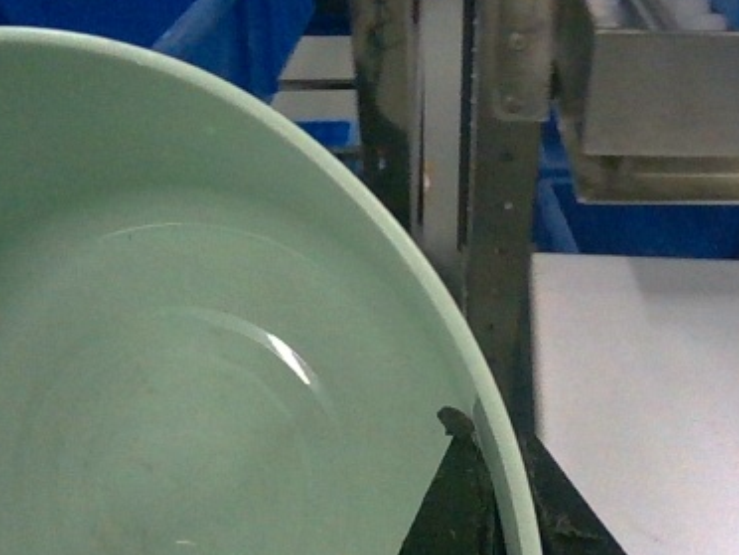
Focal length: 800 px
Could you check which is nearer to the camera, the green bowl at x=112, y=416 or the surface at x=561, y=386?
the green bowl at x=112, y=416
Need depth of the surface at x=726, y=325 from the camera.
around 48.9 cm
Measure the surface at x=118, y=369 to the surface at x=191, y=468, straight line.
around 1.9 cm
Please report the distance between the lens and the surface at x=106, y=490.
around 12.7 cm
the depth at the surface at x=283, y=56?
around 90.1 cm
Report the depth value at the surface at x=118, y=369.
around 12.6 cm
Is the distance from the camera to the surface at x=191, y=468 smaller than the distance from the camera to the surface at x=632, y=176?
yep
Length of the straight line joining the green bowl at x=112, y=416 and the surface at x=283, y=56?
around 82.2 cm
